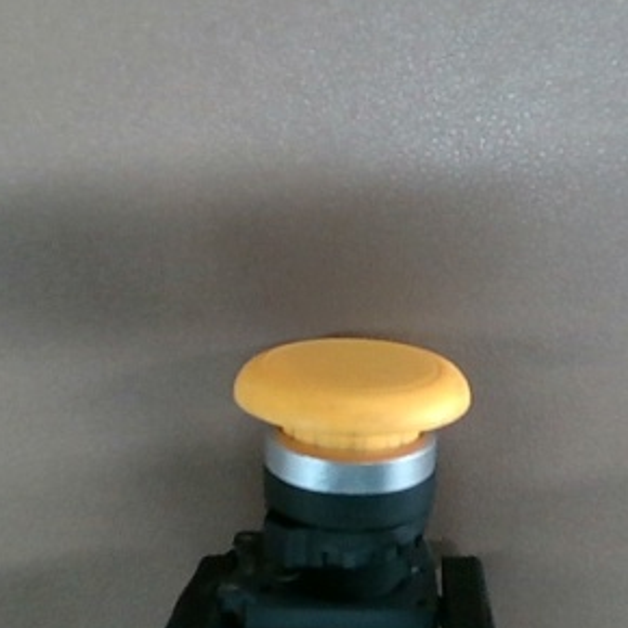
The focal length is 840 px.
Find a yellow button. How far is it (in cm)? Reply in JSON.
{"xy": [354, 399], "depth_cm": 13.8}
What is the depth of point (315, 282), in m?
0.159
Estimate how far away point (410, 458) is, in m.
0.141
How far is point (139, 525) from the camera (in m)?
0.165
